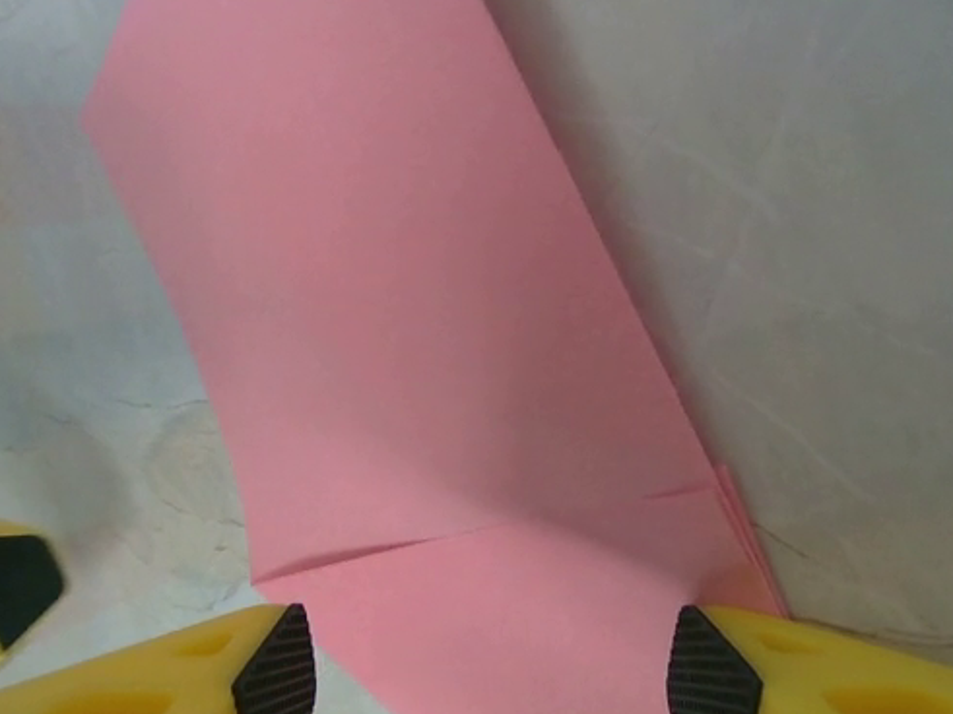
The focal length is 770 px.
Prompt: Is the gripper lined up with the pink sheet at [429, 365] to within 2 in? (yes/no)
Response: Yes.

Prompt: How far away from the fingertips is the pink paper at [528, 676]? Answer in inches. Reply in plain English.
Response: My estimate: 1 in.

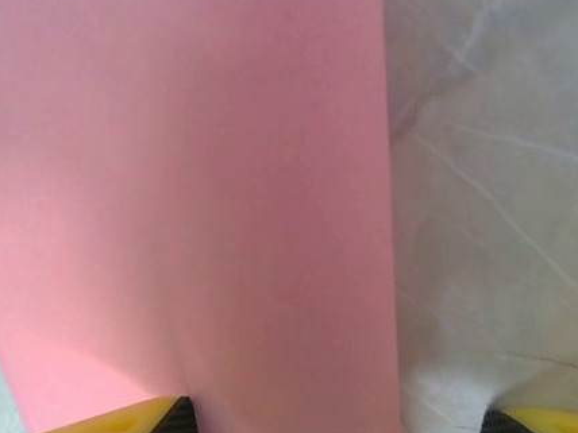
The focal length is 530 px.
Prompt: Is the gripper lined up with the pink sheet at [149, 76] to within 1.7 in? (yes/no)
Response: No.

